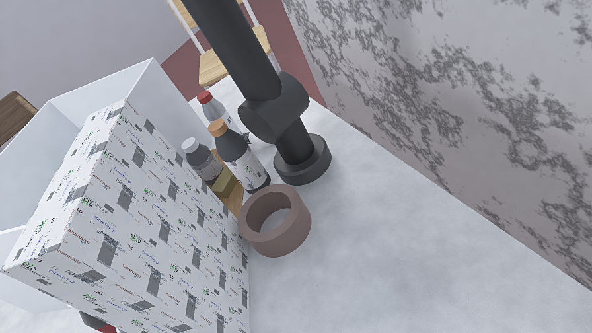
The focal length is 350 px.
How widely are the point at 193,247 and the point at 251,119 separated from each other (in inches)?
8.43

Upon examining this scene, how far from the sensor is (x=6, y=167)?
672 millimetres

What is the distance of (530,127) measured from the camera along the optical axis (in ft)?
1.661

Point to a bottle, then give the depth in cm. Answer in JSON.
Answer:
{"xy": [202, 160], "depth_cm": 66.7}

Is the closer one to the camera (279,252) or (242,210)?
(279,252)

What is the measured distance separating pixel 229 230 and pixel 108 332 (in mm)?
214

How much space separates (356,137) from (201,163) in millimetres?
299

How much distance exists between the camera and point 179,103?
74.9 centimetres

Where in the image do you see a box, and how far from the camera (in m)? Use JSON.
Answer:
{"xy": [224, 184], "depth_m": 0.662}

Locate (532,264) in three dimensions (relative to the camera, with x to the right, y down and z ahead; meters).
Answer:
(0.266, 0.110, 0.390)

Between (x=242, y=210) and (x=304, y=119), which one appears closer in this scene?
(x=242, y=210)

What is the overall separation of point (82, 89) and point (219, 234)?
52.6 cm

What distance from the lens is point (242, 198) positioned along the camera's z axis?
0.649 meters

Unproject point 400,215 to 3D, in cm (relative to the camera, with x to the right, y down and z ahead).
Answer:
(15.0, 7.0, 49.7)

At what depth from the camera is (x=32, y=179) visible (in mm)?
713

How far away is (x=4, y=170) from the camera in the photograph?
2.194 ft

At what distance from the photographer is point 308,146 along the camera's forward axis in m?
0.591

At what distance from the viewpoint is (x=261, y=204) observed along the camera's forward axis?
0.574m

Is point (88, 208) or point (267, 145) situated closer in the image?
point (88, 208)
